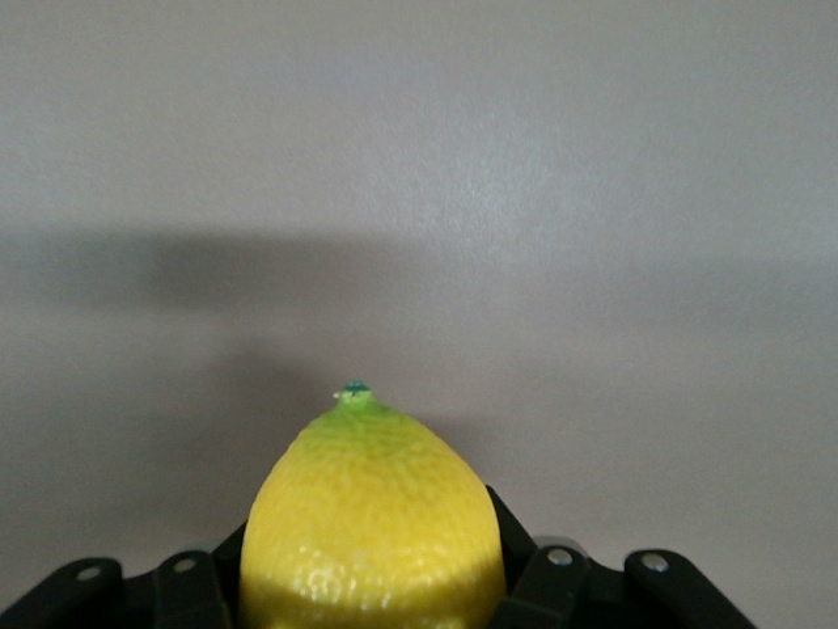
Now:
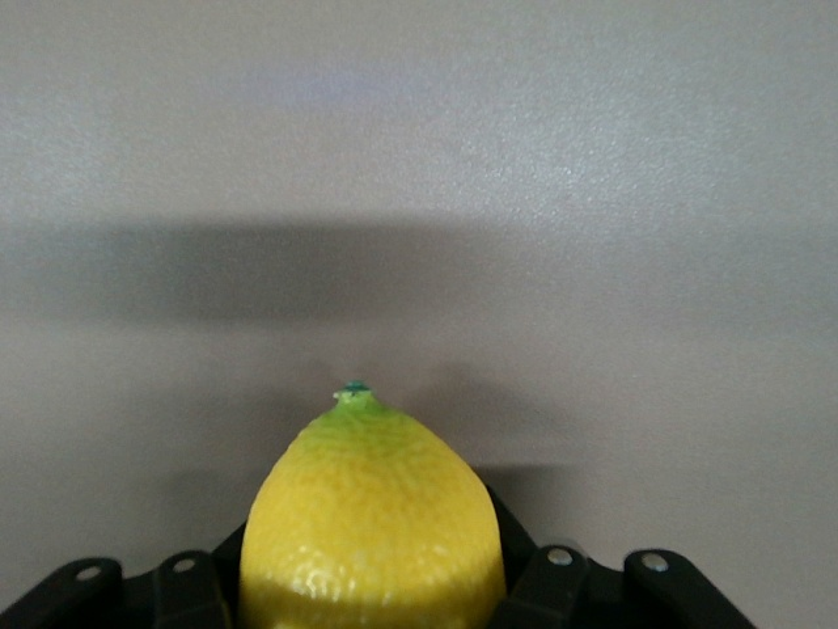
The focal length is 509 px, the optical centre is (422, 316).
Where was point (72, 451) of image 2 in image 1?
[106, 519]
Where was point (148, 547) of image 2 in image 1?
hidden
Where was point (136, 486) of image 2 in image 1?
[155, 544]
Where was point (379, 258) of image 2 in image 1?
[342, 385]
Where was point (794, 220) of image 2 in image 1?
[611, 364]
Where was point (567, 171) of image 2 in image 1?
[469, 331]
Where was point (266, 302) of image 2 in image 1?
[262, 413]
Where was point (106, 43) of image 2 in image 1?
[157, 238]
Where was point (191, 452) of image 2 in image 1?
[200, 518]
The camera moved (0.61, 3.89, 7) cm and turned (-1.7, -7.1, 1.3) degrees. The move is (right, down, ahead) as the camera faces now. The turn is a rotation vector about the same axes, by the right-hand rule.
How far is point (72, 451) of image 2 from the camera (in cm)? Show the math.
In image 1: (106, 519)
Lens distortion: small
Corrected for the turn = (106, 519) rotated by (1.7, 7.1, -1.3) degrees = (194, 495)
Disparity in x = 194 - 72 = 122 px
Pixels from centre = 194 - 422 = -228 px
Depth = (focal length * move right - pixels from centre * move ahead) / disparity = (509 * 0.61 - (-228) * 7) / 122 = (310.49 - (-1596)) / 122 = 1906.49 / 122 = 15.6 cm
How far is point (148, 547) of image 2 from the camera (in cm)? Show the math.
In image 1: hidden, so can't triangulate
Depth ~ 16.2 cm
